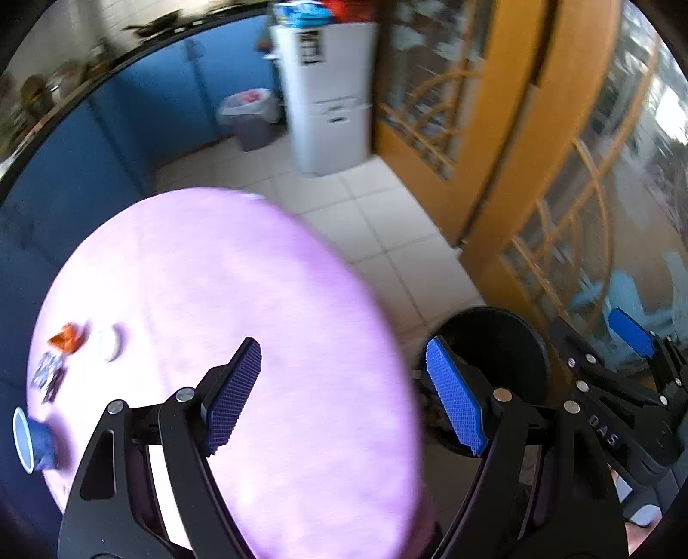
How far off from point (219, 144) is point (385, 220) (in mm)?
1132

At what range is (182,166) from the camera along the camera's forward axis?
1254 mm

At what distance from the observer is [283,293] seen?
206mm

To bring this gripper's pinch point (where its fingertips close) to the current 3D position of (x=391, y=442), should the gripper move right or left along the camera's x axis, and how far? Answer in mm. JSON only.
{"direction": "right", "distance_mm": 33}

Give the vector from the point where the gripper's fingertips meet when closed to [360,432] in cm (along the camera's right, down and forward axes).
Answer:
(1.2, 7.2, 2.6)

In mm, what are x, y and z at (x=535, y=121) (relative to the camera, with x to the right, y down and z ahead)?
(416, -335, 380)

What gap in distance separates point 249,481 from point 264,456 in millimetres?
26

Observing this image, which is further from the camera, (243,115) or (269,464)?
(243,115)

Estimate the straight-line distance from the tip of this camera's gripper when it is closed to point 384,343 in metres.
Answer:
0.07

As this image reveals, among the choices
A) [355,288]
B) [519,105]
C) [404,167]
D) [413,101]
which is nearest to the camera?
[355,288]

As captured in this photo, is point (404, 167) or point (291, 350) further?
point (404, 167)

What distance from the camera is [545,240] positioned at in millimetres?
497

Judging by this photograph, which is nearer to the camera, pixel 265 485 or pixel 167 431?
pixel 167 431

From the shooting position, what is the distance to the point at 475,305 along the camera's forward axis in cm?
81.9

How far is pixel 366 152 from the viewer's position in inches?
44.67

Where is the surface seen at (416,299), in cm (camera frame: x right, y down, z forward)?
(24.0, 7.8, 83.9)

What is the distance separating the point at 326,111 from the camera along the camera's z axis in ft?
2.86

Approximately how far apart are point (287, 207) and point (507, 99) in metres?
0.89

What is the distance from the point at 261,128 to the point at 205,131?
39.3 centimetres

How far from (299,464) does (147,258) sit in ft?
0.82

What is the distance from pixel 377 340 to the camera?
0.615 ft

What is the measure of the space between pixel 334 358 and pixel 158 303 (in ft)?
0.57

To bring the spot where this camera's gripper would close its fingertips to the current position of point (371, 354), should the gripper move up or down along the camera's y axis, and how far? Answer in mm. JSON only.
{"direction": "down", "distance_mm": 22}

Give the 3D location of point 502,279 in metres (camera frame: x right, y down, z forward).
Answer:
(0.482, 0.011, 0.694)

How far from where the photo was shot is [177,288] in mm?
212

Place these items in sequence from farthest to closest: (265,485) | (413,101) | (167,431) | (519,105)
(413,101) → (519,105) → (265,485) → (167,431)

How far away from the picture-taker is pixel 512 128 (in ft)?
1.52
